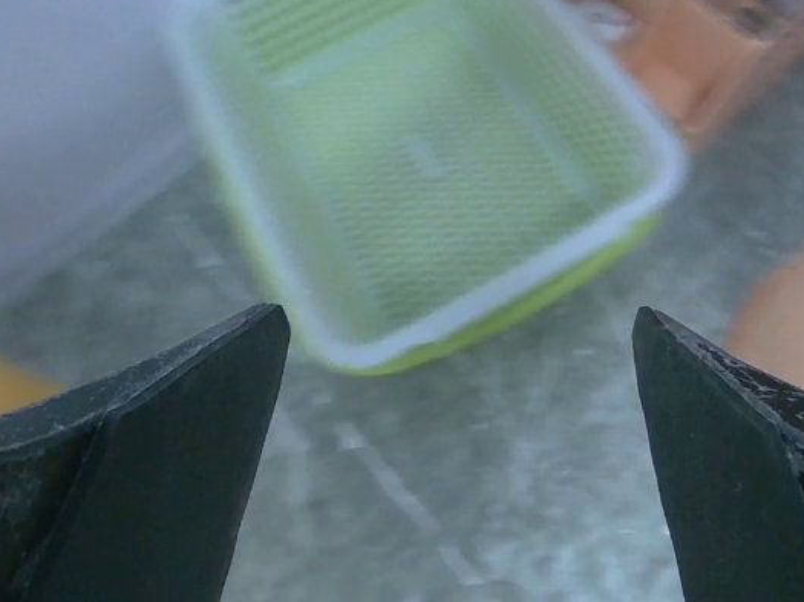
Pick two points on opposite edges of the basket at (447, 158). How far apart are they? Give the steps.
Physical size ≈ 27.0 cm
Opposite edges: (236, 222), (585, 28)
Size in pixels = √((585 - 236)² + (222 - 28)²) = 399 px
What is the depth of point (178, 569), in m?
0.099
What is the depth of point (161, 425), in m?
0.093
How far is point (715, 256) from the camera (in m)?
0.501
